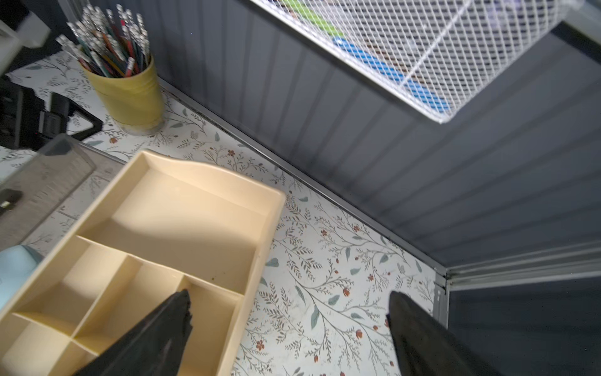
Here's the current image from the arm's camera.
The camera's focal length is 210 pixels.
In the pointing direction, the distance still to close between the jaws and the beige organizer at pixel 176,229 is 0.109 m.
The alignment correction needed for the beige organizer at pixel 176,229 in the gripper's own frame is 0.119 m left and 0.045 m down.
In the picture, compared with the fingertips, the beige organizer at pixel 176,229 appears higher.
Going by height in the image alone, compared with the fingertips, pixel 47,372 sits lower.
